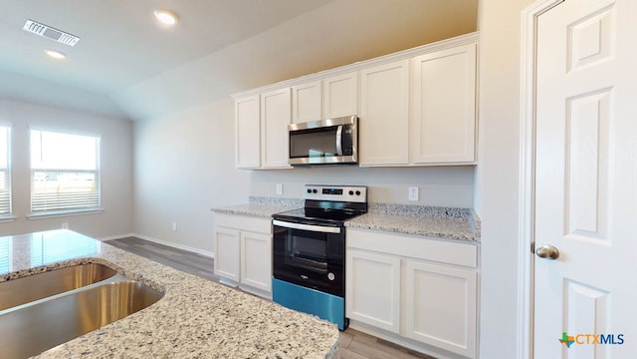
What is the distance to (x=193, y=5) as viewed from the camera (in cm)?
206

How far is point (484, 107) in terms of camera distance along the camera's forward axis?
144 cm

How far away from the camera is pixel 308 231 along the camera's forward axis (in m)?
2.11

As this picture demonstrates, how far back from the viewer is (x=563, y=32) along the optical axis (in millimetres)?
1136

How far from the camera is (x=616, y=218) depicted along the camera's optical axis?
3.18 ft

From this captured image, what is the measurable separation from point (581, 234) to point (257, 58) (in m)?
2.94

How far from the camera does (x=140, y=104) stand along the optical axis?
4.38 m

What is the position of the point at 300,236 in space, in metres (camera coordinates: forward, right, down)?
(2.17, -0.16, 0.50)

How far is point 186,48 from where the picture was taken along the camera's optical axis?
279 centimetres

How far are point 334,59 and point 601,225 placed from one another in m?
2.27

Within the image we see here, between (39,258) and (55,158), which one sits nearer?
(39,258)

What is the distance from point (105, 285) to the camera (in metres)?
0.88

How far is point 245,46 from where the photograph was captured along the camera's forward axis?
2656 mm

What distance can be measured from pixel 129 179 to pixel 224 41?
4.07 metres

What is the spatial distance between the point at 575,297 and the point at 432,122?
128cm

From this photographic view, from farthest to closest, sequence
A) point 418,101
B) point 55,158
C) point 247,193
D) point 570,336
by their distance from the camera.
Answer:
point 55,158
point 247,193
point 418,101
point 570,336

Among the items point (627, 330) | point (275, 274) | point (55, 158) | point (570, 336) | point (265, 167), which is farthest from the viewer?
point (55, 158)

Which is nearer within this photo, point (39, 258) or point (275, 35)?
point (39, 258)

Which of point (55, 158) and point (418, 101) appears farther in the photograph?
point (55, 158)

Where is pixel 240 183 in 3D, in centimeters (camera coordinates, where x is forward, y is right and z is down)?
(352, -111, 6)

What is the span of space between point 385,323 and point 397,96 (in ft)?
5.76

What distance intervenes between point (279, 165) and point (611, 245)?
2390 mm

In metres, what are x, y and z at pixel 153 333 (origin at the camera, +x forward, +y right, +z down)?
(0.56, -0.37, 0.35)
